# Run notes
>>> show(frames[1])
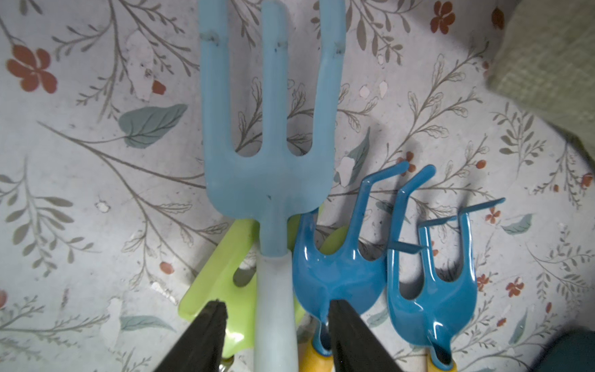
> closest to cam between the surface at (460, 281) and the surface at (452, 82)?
the surface at (452, 82)
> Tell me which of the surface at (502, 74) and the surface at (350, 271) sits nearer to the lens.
the surface at (502, 74)
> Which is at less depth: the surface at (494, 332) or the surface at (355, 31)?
the surface at (355, 31)
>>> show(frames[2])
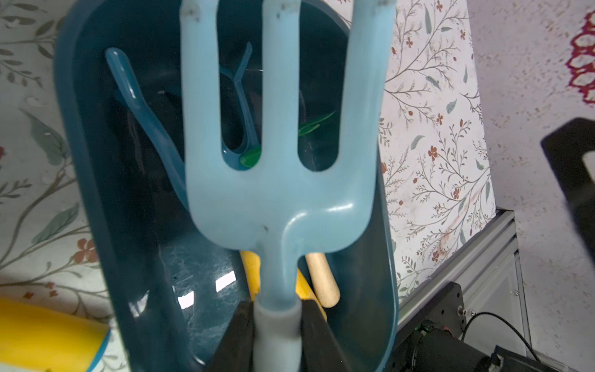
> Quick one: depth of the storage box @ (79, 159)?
0.076 m
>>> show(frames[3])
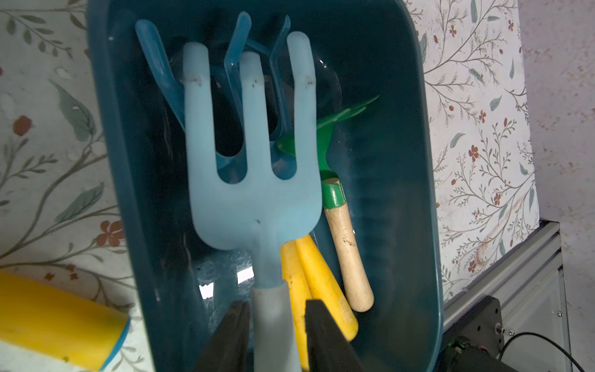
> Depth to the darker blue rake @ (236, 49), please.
0.107 m
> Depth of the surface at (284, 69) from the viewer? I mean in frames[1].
0.107 m
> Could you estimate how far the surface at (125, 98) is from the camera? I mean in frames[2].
0.109 m
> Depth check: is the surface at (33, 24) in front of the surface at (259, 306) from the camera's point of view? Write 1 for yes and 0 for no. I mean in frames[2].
0
